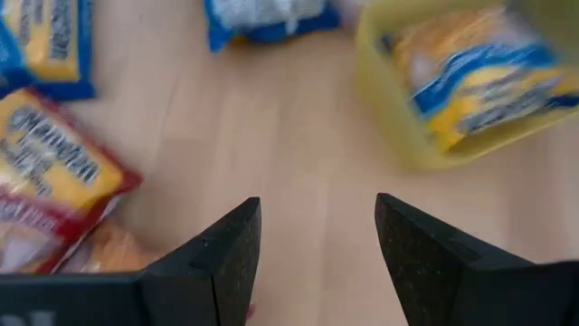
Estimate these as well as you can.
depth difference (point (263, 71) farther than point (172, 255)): 7.8 in.
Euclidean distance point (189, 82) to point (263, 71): 2.6 in.
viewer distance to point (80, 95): 9.8 in.
